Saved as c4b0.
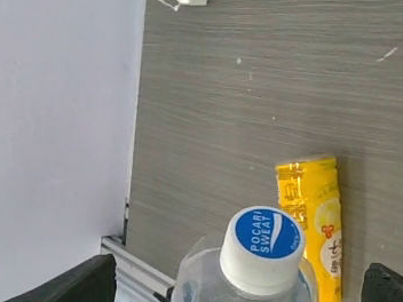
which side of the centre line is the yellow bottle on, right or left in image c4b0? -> right
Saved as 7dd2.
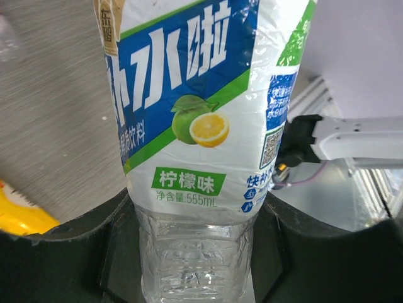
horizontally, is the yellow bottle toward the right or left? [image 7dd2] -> left
